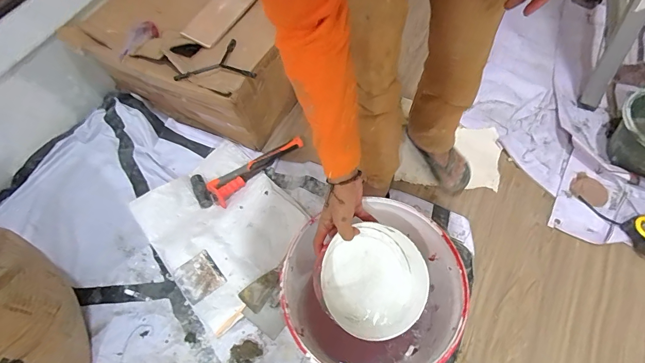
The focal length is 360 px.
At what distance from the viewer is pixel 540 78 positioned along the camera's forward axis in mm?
1223

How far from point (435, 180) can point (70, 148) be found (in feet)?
3.70

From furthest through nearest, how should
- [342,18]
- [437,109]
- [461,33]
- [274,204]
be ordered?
[274,204] → [437,109] → [461,33] → [342,18]

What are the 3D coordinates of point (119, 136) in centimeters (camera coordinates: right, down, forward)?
(-66.3, -14.5, 116.5)

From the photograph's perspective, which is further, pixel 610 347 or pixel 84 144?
pixel 84 144

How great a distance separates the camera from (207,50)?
1134mm

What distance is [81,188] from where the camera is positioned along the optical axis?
1059 mm

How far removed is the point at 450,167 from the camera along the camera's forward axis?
3.349 ft

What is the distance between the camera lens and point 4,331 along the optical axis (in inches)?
24.47

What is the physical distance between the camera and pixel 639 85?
1.17 metres

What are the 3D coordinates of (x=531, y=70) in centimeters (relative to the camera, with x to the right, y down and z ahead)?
(72.9, -38.5, 124.5)

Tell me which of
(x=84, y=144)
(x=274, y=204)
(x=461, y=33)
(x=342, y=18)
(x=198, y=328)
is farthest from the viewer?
(x=84, y=144)

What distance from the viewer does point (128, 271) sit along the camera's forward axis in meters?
0.96

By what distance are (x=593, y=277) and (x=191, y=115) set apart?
4.006ft

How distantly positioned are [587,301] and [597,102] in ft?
2.12

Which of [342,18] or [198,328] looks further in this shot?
[198,328]

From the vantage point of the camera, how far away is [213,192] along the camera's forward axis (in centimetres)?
104.9

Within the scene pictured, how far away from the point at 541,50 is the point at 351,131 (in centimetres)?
114.4

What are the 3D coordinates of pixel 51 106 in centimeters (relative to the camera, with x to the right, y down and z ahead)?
(-80.3, -22.0, 105.7)

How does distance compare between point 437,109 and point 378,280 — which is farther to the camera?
point 437,109

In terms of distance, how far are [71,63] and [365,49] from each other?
94.7 cm

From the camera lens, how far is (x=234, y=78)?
3.125ft

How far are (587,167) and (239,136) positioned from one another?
105.5 centimetres
